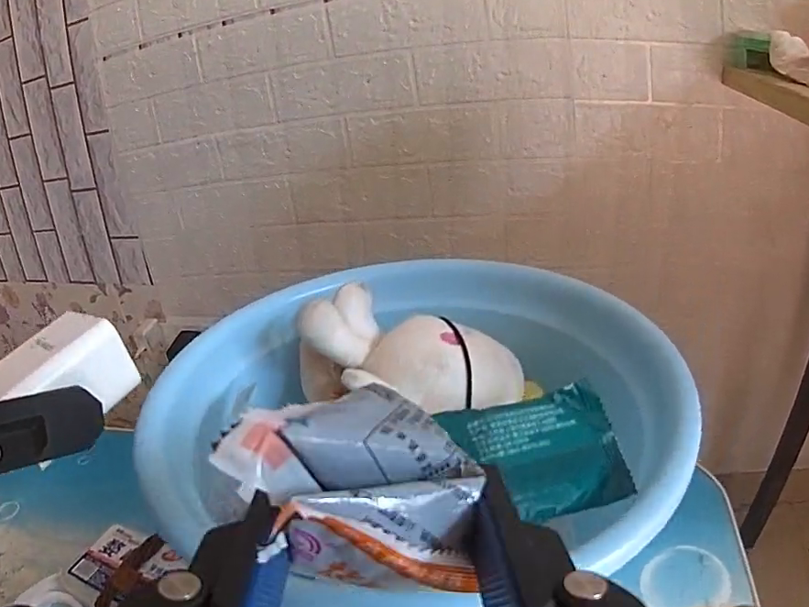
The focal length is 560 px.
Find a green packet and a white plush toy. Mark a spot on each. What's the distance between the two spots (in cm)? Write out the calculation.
Green packet: at (553, 447), depth: about 19.8 cm
White plush toy: at (421, 356), depth: about 26.0 cm
Gap in the image plane: about 5.5 cm
Depth gap = 26.0 - 19.8 = 6.2 cm
Total distance = sqrt(gap in the image plane^2 + depth gap^2) = sqrt(5.5^2 + 6.2^2) = 8.3 cm
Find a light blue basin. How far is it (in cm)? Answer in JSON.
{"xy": [569, 331], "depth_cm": 30.8}
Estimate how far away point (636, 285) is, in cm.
71.6
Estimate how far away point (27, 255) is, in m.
0.986
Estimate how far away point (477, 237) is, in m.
0.742
